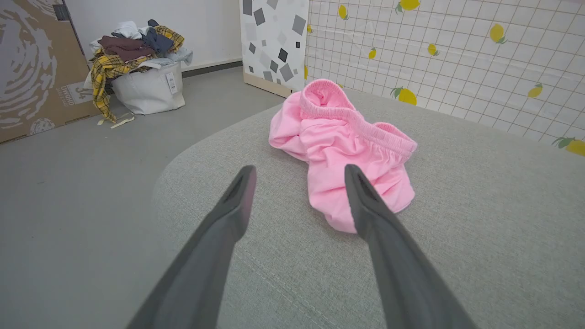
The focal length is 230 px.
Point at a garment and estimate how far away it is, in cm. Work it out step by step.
Pixel: (321, 131)
Edges: (309, 202), (369, 123)
Size in pixels = √((369 − 309)² + (202 − 123)²) = 99 px
Actual size ≈ 10.3 cm
Depth = focal length × actual size / size in pixels = 230 × 10.3 / 99 = 23.9 cm
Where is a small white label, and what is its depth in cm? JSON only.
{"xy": [169, 74], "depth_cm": 107.1}
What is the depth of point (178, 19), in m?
1.36
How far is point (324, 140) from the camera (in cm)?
25.7
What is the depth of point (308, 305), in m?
0.18
